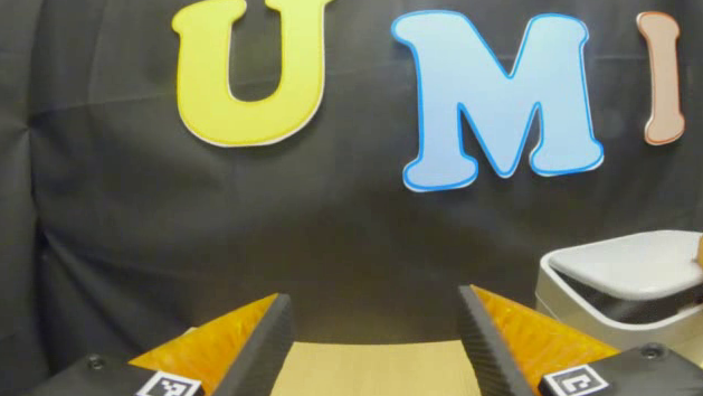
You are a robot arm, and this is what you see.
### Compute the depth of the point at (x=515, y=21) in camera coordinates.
about 0.494 meters

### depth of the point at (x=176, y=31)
about 0.552 meters

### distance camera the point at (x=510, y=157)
about 0.539 meters

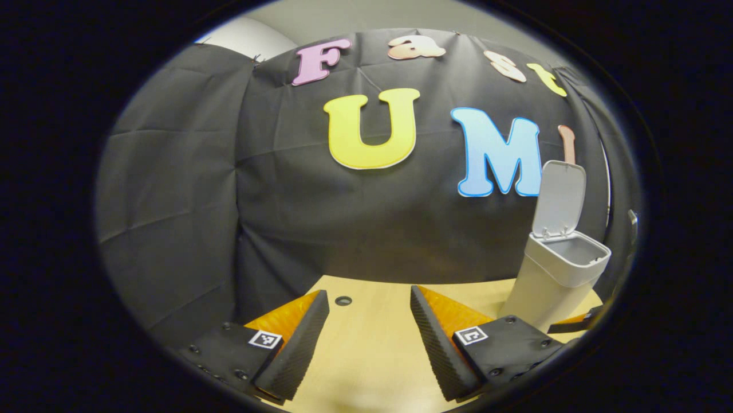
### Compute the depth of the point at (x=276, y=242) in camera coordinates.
about 0.706 meters

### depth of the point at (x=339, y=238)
about 0.630 meters

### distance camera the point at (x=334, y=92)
about 0.546 meters

